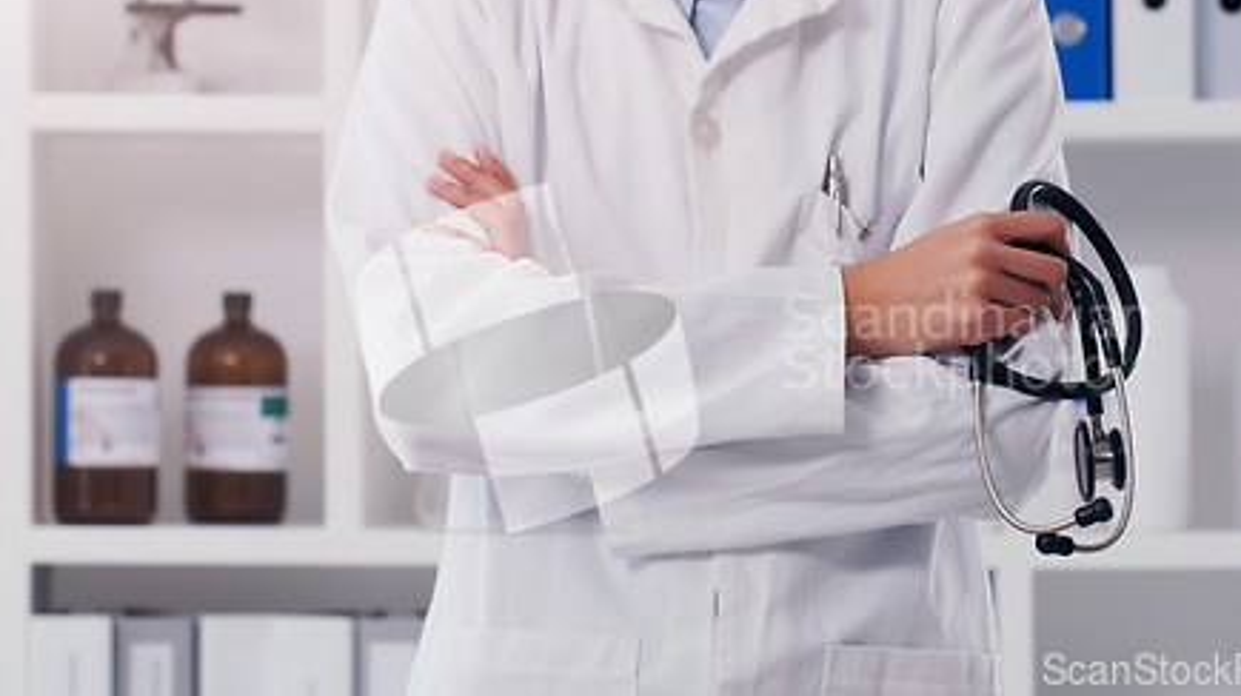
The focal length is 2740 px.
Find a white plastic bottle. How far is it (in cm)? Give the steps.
Position in the image: (1162, 406)
Endpoints: (1159, 266), (1165, 529)
Apparent span = √((1165 − 1159)² + (529 − 266)²) = 263 px
Physical span ≈ 24.1 cm
Depth = focal length × physical span ÷ apparent span = 2740 × 24.1 ÷ 263 = 251.1 cm
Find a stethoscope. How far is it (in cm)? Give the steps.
Position in the image: (1091, 392)
Endpoints: (1076, 201), (1076, 551)
Apparent span = 551 − 201 = 350 px
Physical span ≈ 21.1 cm
Depth = focal length × physical span ÷ apparent span = 2740 × 21.1 ÷ 350 = 165.2 cm
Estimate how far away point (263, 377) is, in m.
2.584
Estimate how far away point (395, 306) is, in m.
1.779
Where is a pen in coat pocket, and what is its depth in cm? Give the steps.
Position in the image: (840, 195)
Endpoints: (828, 155), (857, 238)
Apparent span = √((857 − 828)² + (238 − 155)²) = 88 px
Physical span ≈ 5.8 cm
Depth = focal length × physical span ÷ apparent span = 2740 × 5.8 ÷ 88 = 180.6 cm
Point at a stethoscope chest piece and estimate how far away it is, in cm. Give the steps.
Position in the image: (1099, 460)
Endpoints: (1094, 423), (1094, 497)
Apparent span = 497 − 423 = 74 px
Physical span ≈ 4.4 cm
Depth = focal length × physical span ÷ apparent span = 2740 × 4.4 ÷ 74 = 162.9 cm
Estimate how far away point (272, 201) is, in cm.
273.6
